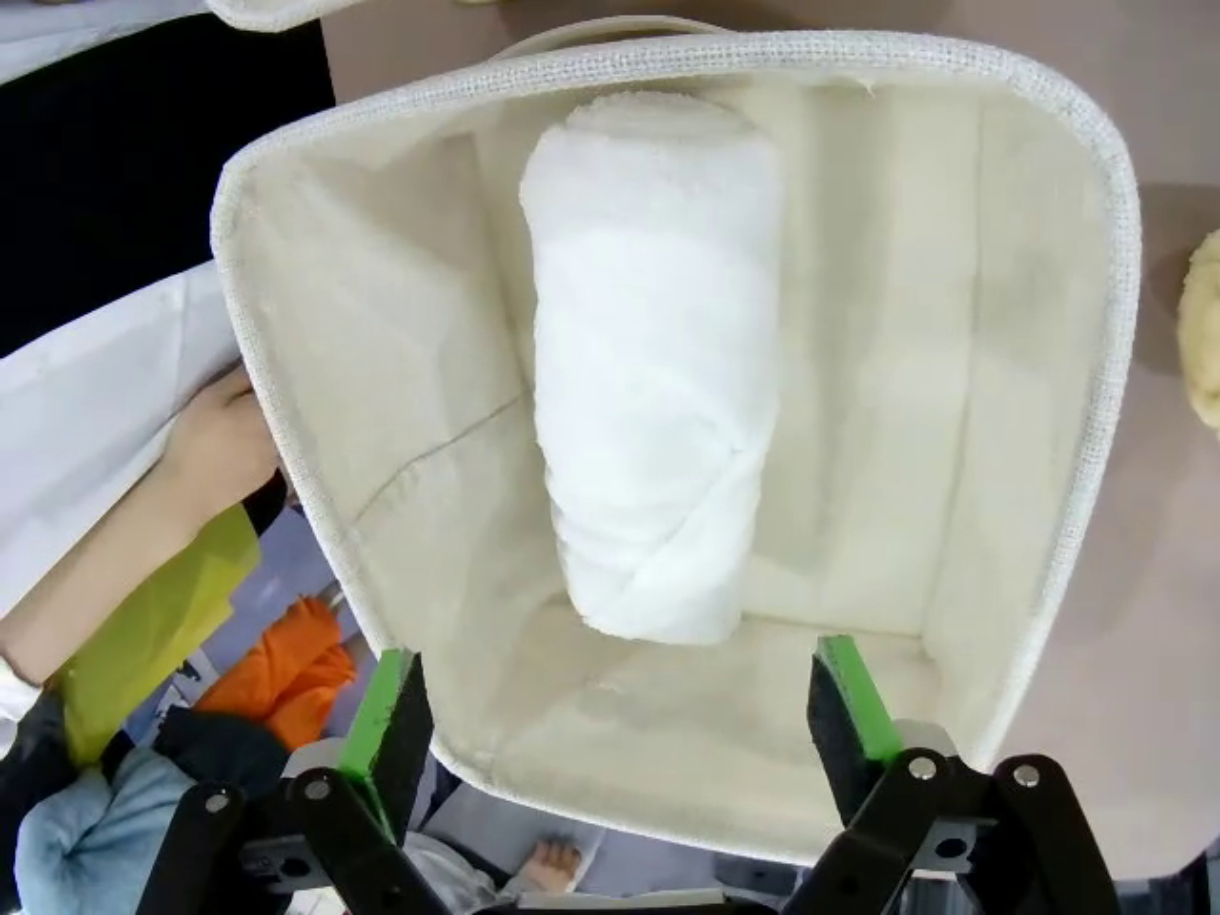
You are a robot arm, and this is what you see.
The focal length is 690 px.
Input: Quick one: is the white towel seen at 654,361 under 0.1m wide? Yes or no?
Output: Yes
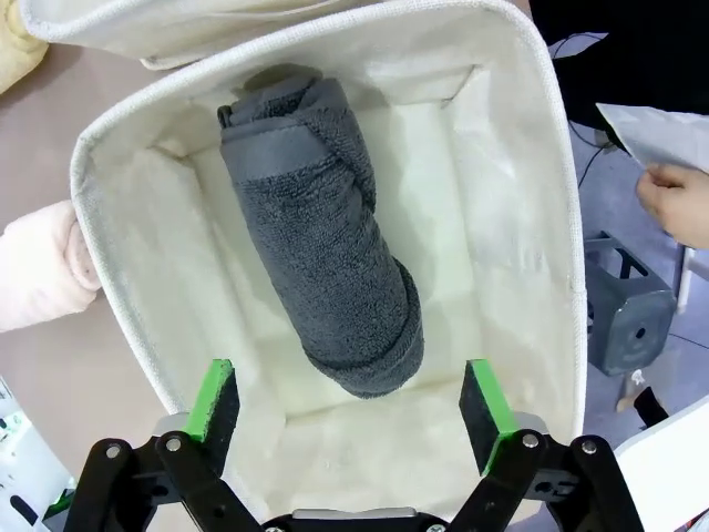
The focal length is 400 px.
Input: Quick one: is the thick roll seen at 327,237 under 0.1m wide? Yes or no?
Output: Yes
